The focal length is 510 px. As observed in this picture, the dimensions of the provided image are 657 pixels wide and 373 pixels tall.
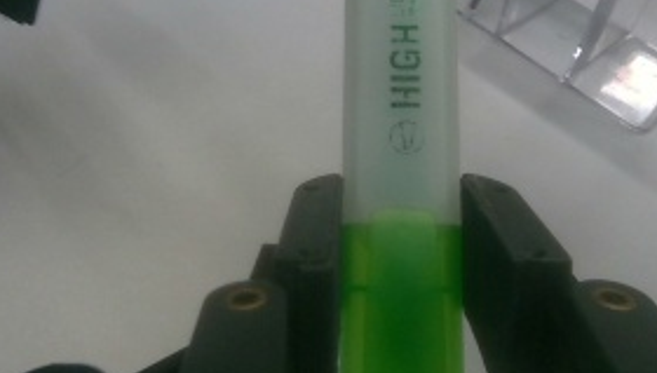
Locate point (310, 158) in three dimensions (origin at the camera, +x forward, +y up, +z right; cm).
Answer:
(21.6, 1.2, -0.7)

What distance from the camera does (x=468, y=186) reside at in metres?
0.089

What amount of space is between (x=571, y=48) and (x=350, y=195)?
0.181 meters

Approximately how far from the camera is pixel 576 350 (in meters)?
0.062

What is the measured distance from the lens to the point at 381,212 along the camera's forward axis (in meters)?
0.082

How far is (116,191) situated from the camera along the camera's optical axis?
0.209m

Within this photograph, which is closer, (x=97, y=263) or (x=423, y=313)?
(x=423, y=313)

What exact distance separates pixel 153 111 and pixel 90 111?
1.11 inches

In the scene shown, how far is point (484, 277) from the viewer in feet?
0.257

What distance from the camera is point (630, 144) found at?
0.706 feet

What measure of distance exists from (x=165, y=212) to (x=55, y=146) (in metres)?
0.063

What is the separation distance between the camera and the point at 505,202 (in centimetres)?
8.4

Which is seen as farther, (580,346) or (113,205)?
(113,205)

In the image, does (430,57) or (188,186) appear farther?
(188,186)

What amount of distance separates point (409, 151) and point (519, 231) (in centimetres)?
2.1

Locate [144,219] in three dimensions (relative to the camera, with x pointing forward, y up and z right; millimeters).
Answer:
(201, -13, -71)

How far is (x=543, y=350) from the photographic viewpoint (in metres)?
0.071

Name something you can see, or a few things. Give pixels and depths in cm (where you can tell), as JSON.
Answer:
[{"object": "highlighter", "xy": [400, 123], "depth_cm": 8.4}, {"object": "clear organiser", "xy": [637, 10]}]
